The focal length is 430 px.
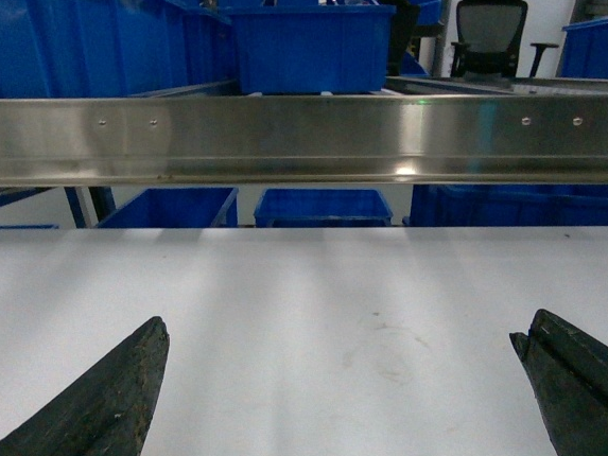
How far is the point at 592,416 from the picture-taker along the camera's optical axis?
0.259 ft

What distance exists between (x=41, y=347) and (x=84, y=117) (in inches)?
9.64

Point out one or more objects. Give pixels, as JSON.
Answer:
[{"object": "office chair", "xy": [490, 25]}]

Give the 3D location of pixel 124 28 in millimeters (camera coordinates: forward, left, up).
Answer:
(601, 248, 277)

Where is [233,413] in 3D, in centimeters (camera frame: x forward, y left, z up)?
(32.5, 5.3, -14.2)

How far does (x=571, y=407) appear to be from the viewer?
86 millimetres

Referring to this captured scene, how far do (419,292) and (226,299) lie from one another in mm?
205

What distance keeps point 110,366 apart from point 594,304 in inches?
19.57

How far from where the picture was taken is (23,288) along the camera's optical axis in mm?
476

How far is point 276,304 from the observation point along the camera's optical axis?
0.44m

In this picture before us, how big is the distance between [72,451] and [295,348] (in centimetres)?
33.0

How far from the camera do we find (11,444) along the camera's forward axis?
6.4cm

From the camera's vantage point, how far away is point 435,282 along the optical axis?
47.4cm

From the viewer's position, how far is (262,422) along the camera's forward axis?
317 millimetres

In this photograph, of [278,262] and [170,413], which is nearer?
[170,413]

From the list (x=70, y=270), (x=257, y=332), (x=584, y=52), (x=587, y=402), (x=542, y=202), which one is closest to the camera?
(x=587, y=402)

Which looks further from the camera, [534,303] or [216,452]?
[534,303]

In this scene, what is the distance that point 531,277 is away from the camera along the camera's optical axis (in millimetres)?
483
